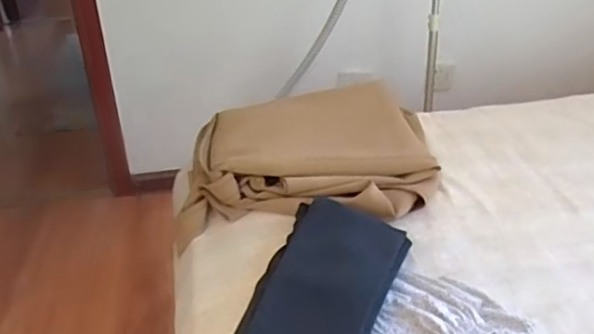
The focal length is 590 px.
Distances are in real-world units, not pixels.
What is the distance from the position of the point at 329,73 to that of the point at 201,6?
38.1 centimetres

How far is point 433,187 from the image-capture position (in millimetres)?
964

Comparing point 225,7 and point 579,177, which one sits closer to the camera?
point 579,177

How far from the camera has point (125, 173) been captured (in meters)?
1.645

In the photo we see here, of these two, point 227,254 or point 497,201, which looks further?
point 497,201

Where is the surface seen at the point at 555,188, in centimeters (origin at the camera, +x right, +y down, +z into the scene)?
(42.8, 3.6, 98.3)

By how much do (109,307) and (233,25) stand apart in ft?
2.542

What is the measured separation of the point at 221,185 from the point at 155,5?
77.8 centimetres

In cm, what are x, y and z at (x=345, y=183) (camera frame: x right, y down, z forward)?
(7.6, 2.5, 92.9)

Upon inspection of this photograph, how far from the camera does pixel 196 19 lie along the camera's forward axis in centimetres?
154.7

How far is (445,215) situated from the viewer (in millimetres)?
938

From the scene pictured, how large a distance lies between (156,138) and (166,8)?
354 mm

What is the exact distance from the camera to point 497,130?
3.821 ft

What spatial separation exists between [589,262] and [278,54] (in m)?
0.964

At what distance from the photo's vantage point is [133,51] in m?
1.561

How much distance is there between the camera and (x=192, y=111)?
163.6 cm

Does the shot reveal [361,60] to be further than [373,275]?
Yes

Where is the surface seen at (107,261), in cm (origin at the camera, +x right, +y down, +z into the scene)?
(-49.4, 24.5, 154.3)

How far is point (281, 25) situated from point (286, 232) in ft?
2.699

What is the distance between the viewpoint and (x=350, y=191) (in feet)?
3.011

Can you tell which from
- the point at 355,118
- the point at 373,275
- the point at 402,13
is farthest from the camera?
the point at 402,13

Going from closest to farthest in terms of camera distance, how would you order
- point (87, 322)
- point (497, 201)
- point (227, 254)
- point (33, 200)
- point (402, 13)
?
point (227, 254) → point (497, 201) → point (87, 322) → point (402, 13) → point (33, 200)

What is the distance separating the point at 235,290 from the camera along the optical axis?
31.33 inches
